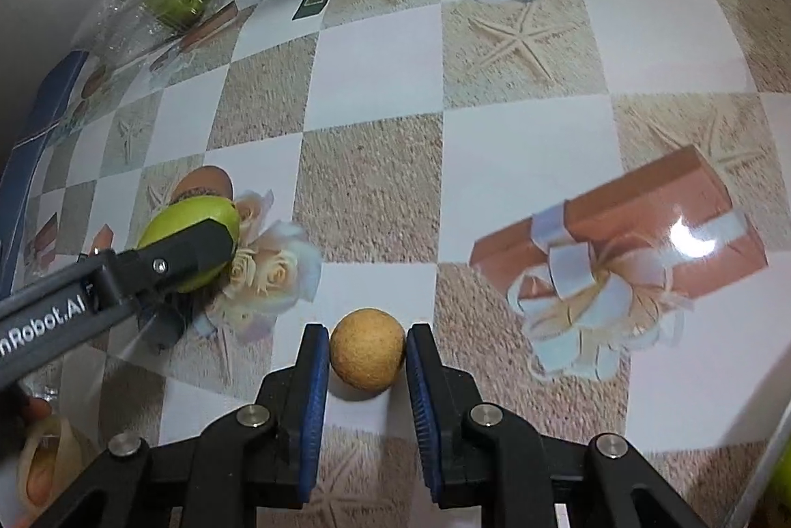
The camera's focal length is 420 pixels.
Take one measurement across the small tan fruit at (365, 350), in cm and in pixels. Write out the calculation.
Physical span ≈ 2.7 cm
Edges: (364, 390), (368, 308)
Apparent span = sqrt((368 - 364)^2 + (390 - 308)^2) = 82 px
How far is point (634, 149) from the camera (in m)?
0.12
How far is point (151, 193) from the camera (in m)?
0.24
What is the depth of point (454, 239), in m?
0.15
